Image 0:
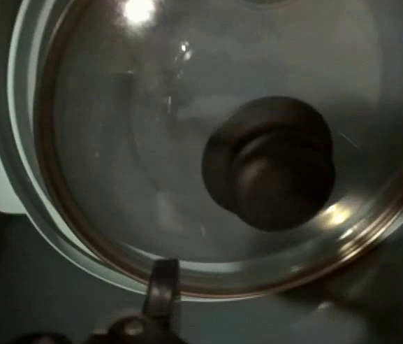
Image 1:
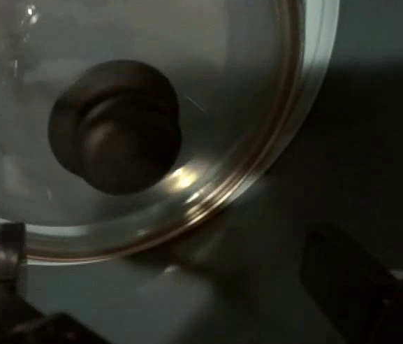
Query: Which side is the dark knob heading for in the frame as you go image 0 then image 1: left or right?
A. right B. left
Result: B
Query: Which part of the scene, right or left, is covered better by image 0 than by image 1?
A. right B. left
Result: B
